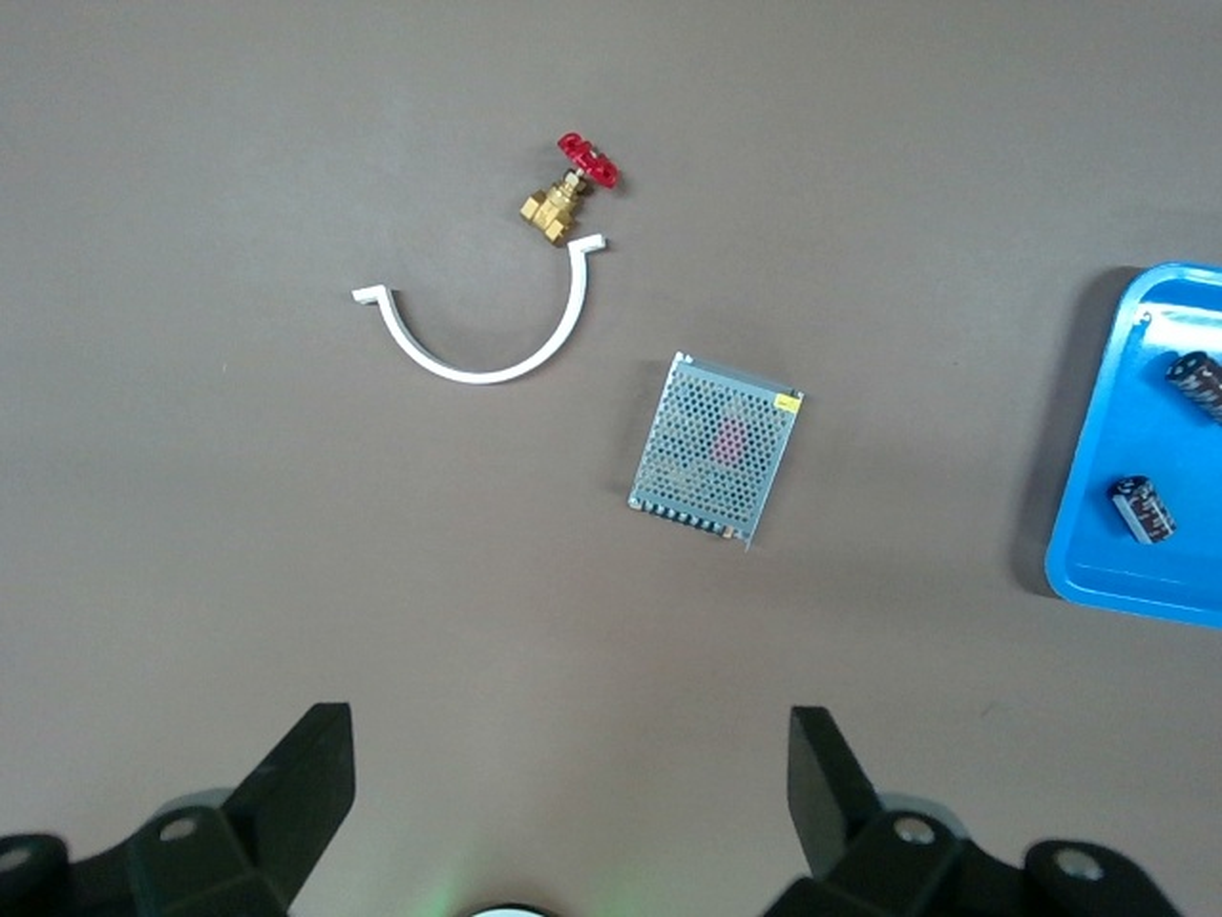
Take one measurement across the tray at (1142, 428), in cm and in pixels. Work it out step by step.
Physical size ≈ 25.6 cm
Edges: (1134, 279), (1134, 612)
Apparent size = 612 − 279 = 333 px
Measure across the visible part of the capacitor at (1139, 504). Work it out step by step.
Physical size ≈ 5.4 cm
Edges: (1123, 477), (1161, 539)
Apparent size = √((1161 − 1123)² + (539 − 477)²) = 73 px
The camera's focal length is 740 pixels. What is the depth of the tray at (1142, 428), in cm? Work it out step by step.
Distance from the camera = focal length × physical size ÷ apparent size = 740 × 25.6 ÷ 333 = 56.9 cm
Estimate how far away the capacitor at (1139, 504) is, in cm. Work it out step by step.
Distance from the camera = focal length × physical size ÷ apparent size = 740 × 5.4 ÷ 73 = 54.7 cm
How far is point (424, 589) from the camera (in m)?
0.636
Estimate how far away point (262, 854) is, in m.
0.114
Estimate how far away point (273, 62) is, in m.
0.563
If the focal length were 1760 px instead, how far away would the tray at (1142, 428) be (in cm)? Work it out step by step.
Distance from the camera = focal length × physical size ÷ apparent size = 1760 × 25.6 ÷ 333 = 135.3 cm
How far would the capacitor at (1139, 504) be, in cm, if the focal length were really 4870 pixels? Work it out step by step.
Distance from the camera = focal length × physical size ÷ apparent size = 4870 × 5.4 ÷ 73 = 360.2 cm
